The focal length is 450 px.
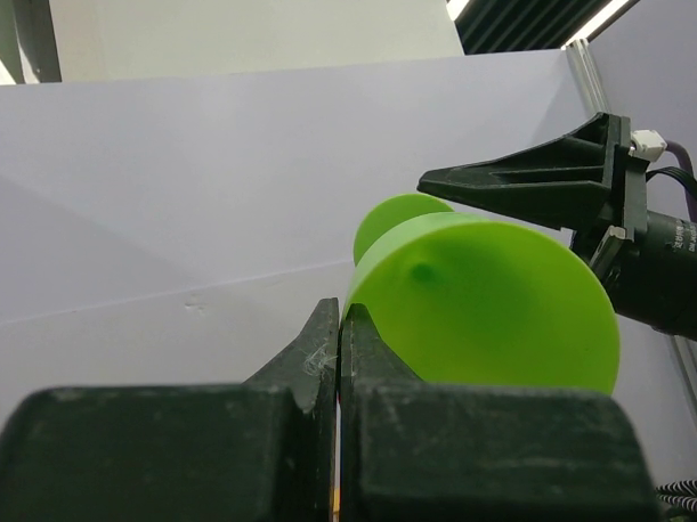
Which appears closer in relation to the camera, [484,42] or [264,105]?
[264,105]

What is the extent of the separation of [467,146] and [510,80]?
0.188 m

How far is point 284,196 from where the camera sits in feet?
2.354

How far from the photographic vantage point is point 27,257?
0.600 meters

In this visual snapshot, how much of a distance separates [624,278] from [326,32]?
33.91 inches

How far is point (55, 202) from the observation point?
0.625 metres

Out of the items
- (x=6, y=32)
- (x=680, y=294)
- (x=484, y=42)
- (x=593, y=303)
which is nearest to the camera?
(x=593, y=303)

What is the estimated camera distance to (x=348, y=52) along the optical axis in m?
0.914

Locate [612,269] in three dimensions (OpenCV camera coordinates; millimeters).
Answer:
(124, 4, 209)

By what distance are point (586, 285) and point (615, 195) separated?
0.402 feet

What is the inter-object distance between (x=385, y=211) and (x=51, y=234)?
0.551 meters

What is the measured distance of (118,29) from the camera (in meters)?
0.784

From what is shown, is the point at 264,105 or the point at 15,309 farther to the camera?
the point at 264,105

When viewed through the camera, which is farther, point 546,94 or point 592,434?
point 546,94

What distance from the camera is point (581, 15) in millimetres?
2569

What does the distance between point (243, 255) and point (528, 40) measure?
281.0 centimetres

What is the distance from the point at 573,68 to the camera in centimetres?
92.5

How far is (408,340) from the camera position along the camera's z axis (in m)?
0.177

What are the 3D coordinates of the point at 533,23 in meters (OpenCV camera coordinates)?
(1.113, -1.432, 2.668)

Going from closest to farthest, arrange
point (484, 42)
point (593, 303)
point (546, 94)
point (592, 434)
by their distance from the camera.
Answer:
point (592, 434), point (593, 303), point (546, 94), point (484, 42)

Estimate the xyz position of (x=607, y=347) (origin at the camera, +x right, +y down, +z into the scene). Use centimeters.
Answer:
(7.7, 2.6, 13.2)

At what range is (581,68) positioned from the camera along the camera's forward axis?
0.912 meters

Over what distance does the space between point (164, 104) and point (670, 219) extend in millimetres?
695
